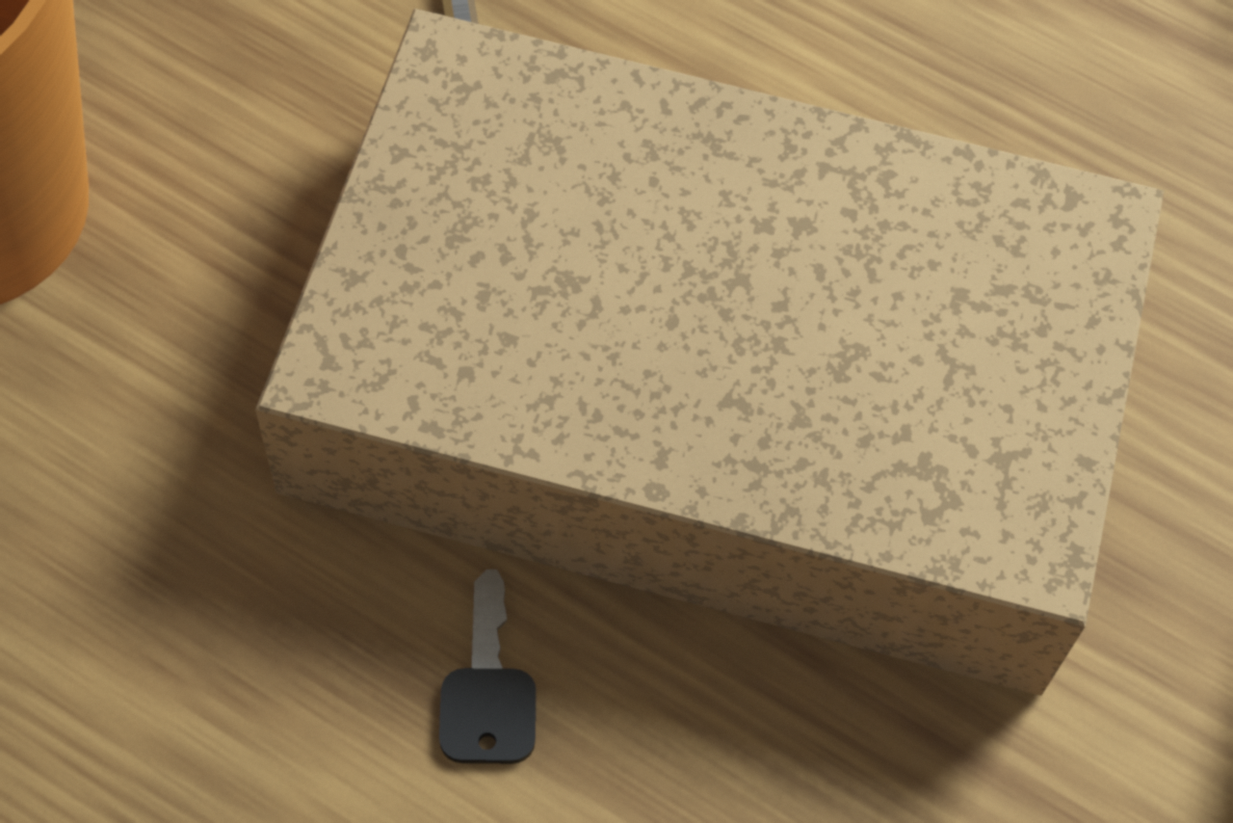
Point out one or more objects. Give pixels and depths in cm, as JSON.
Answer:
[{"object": "key", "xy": [487, 692], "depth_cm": 46.9}]

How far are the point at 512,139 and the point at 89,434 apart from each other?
120 mm

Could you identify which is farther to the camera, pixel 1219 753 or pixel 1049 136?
pixel 1049 136

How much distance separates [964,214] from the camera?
48.2 centimetres

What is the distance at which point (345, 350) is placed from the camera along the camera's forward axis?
0.46 m

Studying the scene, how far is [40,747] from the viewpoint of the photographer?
463mm

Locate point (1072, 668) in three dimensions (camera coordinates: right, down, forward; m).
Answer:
(0.103, 0.058, 0.480)

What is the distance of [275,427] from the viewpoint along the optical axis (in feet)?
1.51

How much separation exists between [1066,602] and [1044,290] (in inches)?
2.93

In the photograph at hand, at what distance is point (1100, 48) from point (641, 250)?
15.9cm

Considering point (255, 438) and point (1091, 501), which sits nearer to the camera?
point (1091, 501)

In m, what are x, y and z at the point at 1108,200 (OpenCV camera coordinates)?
(0.112, -0.048, 0.485)

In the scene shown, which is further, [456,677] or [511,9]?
[511,9]

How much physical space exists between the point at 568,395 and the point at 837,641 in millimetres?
84

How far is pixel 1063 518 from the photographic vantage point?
0.45m

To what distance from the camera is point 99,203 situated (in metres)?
0.53

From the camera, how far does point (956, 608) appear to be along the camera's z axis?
44.7cm

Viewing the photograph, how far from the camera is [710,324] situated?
1.531ft
